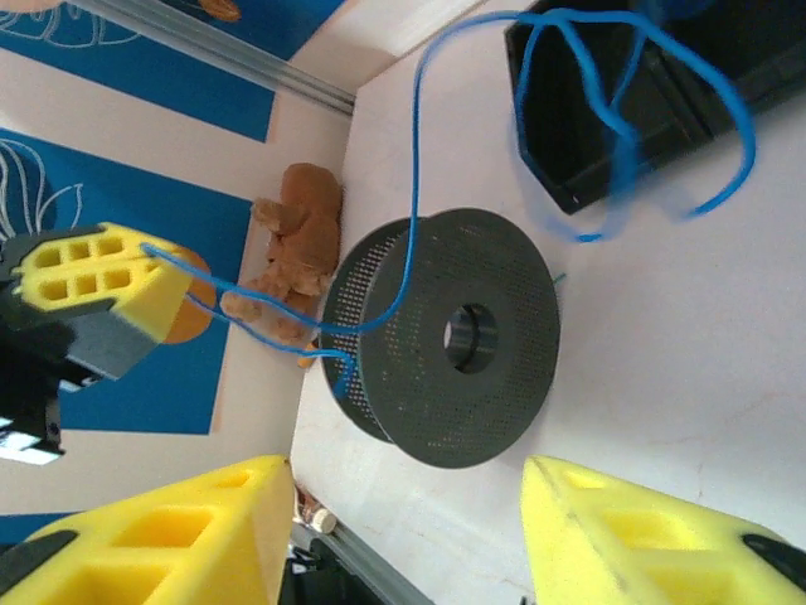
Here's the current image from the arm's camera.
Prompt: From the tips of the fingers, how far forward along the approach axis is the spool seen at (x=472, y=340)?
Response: 294 mm

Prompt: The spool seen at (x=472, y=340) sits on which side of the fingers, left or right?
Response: Right

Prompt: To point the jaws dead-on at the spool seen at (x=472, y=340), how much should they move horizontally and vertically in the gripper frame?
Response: Right by 57 mm / down by 147 mm

